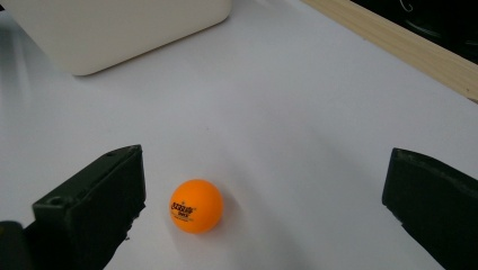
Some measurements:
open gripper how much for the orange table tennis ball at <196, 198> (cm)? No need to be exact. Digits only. 4
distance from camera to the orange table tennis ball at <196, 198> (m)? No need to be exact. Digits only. 0.17
